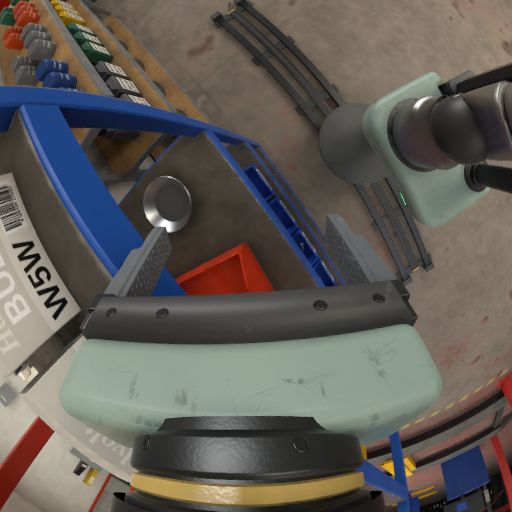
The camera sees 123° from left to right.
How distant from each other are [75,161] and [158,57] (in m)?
1.702

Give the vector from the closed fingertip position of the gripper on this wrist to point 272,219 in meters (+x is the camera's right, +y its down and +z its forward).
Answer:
(0.047, -0.073, 0.418)

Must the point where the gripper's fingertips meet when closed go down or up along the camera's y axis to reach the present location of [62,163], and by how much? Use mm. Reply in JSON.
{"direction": "up", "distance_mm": 56}

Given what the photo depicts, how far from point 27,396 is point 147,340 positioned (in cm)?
15.1

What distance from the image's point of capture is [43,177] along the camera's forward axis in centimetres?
12.3

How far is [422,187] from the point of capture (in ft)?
1.383

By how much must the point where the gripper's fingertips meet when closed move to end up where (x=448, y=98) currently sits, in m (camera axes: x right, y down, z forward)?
(0.291, -0.216, 0.053)

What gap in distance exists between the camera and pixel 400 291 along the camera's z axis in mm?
88

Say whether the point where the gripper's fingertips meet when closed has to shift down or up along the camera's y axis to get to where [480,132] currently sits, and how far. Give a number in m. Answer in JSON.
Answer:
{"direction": "up", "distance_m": 0.150}

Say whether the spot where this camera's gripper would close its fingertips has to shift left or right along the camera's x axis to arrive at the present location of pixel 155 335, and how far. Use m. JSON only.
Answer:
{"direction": "left", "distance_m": 0.023}

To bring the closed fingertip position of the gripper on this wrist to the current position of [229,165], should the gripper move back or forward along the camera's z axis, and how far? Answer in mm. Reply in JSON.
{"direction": "forward", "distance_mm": 382}

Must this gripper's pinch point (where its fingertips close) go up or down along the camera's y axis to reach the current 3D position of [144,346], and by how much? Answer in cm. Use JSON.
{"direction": "down", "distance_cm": 4.3}

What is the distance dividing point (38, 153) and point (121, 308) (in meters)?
0.163

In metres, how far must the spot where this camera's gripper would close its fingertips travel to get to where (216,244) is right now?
0.480

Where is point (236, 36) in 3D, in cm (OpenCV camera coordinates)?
(-11.7, -132.0, 100.5)

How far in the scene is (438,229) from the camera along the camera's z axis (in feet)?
4.162

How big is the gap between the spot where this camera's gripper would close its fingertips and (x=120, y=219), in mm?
103

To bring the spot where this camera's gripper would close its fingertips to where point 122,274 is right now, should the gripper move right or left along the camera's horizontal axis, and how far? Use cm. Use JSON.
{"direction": "left", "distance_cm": 6.3}

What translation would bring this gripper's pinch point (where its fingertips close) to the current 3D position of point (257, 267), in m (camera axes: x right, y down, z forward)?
(0.010, 0.046, 0.449)

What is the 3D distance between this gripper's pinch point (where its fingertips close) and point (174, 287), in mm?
76
